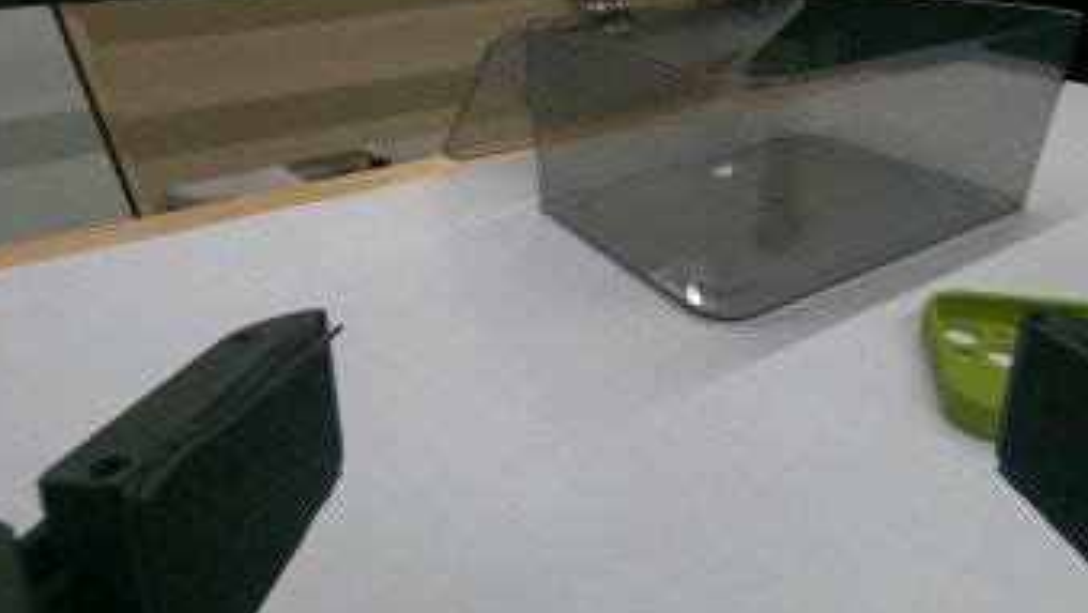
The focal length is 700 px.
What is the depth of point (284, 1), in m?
1.261
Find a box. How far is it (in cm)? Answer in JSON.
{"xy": [791, 149], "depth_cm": 25.3}
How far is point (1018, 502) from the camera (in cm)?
19.6
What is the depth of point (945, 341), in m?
0.245
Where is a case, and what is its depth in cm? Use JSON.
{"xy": [974, 345], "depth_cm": 25.7}
